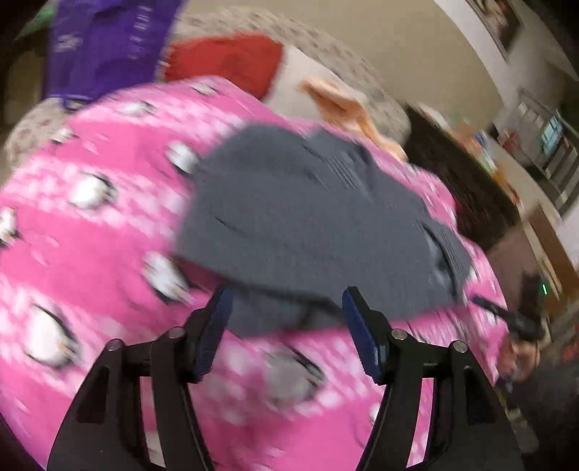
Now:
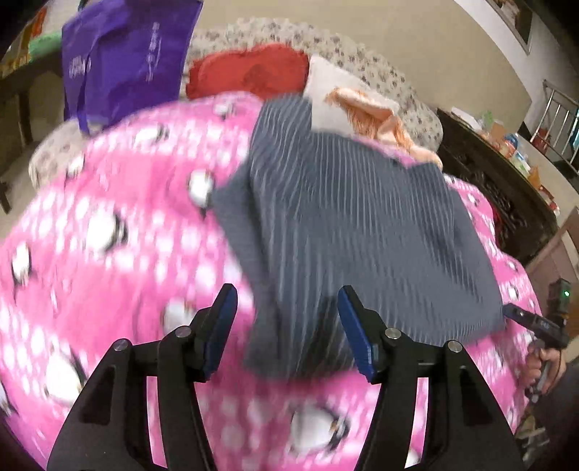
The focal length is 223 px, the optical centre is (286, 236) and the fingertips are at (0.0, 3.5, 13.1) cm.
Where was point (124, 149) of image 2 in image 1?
[110, 120]
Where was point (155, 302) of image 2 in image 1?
[141, 256]
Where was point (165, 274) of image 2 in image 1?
[150, 230]
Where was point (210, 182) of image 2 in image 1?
[192, 152]
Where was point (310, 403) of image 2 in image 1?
[286, 353]
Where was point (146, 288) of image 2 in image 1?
[132, 244]
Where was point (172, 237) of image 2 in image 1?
[157, 198]
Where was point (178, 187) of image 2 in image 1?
[163, 155]
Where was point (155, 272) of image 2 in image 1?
[141, 229]
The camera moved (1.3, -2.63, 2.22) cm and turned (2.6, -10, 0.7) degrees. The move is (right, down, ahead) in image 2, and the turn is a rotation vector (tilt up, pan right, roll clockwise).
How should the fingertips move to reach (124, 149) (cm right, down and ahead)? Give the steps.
In image 1: (110, 120)
Lens distortion: too large to triangulate
Depth by eye: about 20.3 cm
Right of the camera: about -19.9 cm
Down from the camera: about -10.7 cm
Offset = (right, down, depth) - fingertips = (-19.9, -10.7, 20.3) - (0.0, 3.5, 13.1) = (-19.9, -14.2, 7.2) cm
Between the fingers? no
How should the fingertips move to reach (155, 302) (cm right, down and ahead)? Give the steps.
In image 1: (141, 256)
Lens distortion: too large to triangulate
Depth by eye: about 14.5 cm
Right of the camera: about -10.1 cm
Down from the camera: about 5.1 cm
Offset = (right, down, depth) - fingertips = (-10.1, 5.1, 14.5) - (0.0, 3.5, 13.1) = (-10.1, 1.6, 1.4) cm
Between the fingers? no
